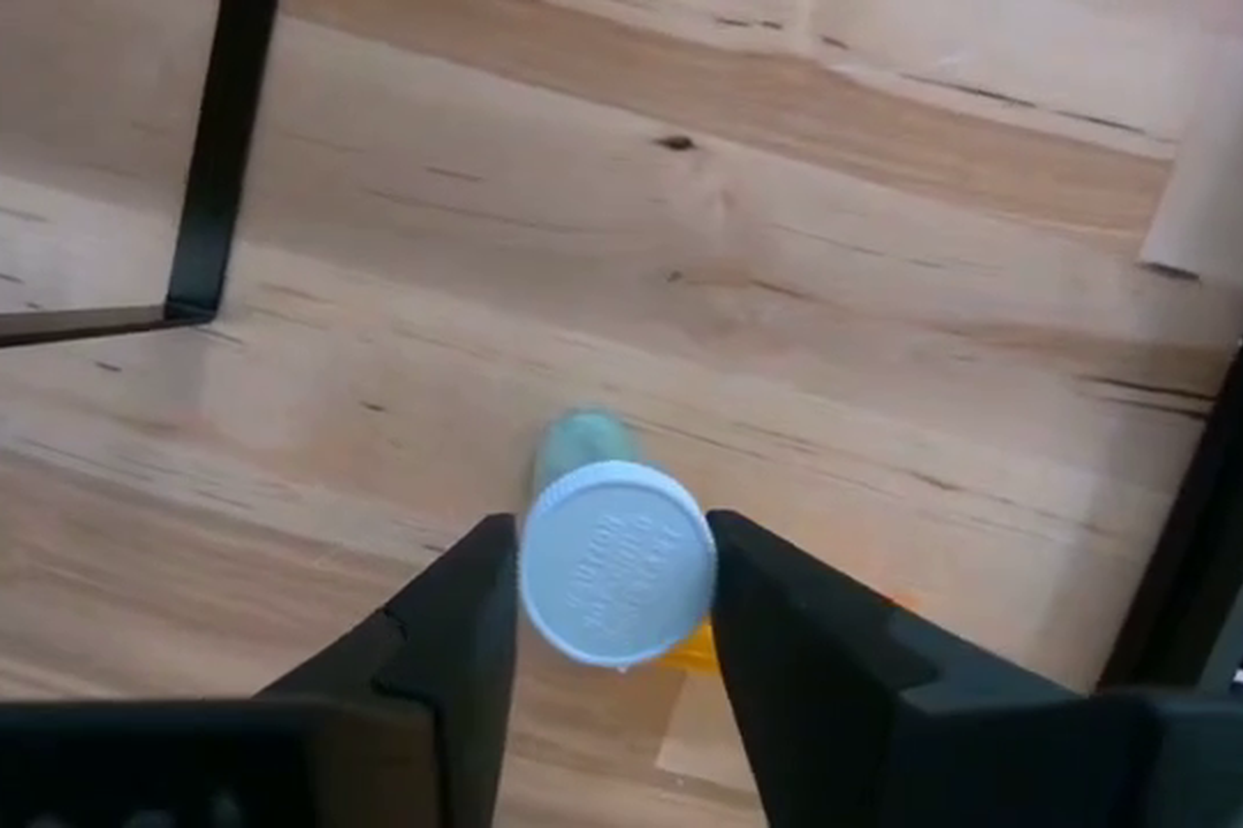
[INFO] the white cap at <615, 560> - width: 2.5 cm
